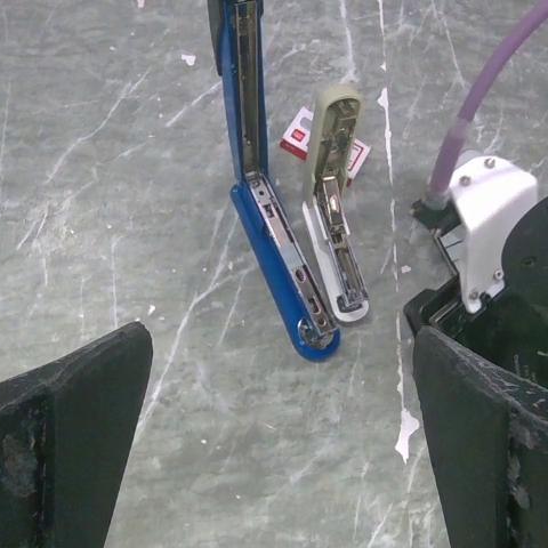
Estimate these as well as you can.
Determine if the end effector, advanced 32 centimetres along its pointing direction, would still be short of the blue stapler. True or false?
false
